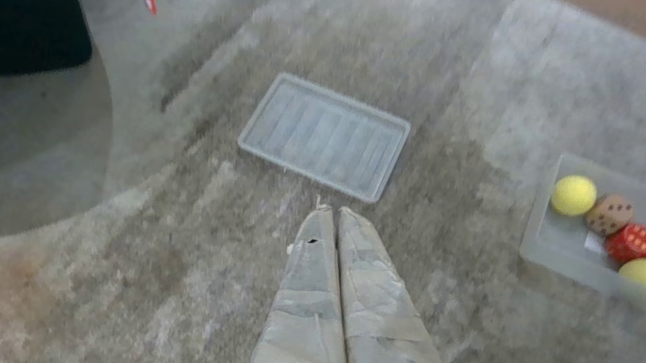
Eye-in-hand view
The flat ribbed lid at (324, 137) length? Roughly is fine. It measures roughly 275 mm.
Range to the flat ribbed lid at (324, 137)? Roughly is fine. Estimated at 800 mm.
